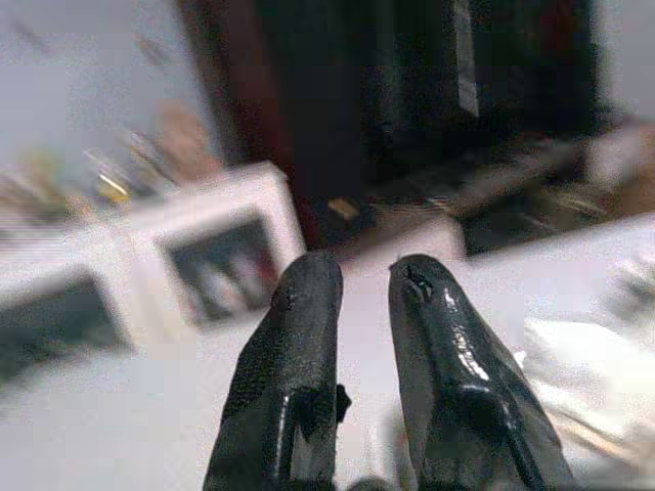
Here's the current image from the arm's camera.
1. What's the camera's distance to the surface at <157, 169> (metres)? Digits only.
1.029
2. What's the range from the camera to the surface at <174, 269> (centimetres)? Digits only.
86.0
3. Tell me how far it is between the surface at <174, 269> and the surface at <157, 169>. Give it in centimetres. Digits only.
31.2
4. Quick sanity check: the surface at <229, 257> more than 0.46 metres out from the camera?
Yes
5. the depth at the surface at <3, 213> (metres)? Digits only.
0.865
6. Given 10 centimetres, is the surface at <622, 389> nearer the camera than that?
No
